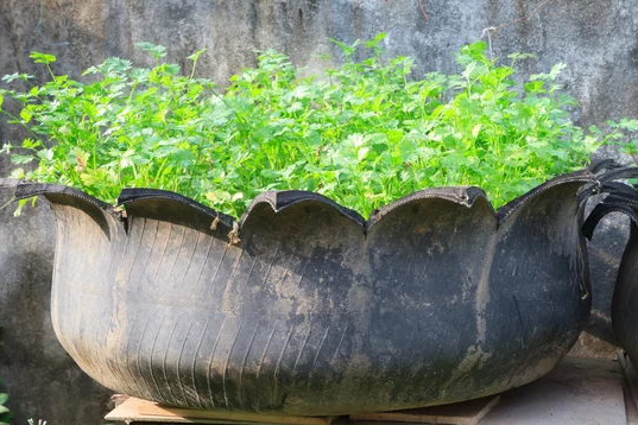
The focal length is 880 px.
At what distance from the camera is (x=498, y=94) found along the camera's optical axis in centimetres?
204

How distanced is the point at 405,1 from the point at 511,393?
1.28m

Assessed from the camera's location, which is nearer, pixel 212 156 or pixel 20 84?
pixel 212 156

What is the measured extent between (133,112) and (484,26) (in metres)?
1.19

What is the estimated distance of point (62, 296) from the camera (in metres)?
2.17

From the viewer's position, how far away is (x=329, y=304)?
1852 mm

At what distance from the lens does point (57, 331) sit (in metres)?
2.22

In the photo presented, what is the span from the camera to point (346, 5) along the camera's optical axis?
2873 millimetres

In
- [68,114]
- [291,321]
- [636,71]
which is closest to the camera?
[291,321]

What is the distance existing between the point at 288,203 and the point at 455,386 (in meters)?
0.60

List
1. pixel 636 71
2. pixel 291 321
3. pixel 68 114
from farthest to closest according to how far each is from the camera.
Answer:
pixel 636 71 → pixel 68 114 → pixel 291 321

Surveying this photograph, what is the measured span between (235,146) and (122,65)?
456 millimetres

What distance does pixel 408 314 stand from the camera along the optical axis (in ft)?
6.16

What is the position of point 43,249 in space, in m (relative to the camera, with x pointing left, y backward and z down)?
(0.99, -3.17, 0.13)

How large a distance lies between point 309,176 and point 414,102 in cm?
42

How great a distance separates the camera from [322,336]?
72.8 inches

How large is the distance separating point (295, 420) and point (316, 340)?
0.32 meters

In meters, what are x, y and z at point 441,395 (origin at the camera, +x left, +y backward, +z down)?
(-0.27, -1.96, 0.41)

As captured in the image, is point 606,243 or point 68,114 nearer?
point 68,114

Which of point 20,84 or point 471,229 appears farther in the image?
point 20,84

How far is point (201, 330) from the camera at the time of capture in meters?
1.88

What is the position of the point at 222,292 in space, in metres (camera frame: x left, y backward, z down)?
(0.20, -1.87, 0.17)

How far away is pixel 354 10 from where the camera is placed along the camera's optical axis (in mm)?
2867
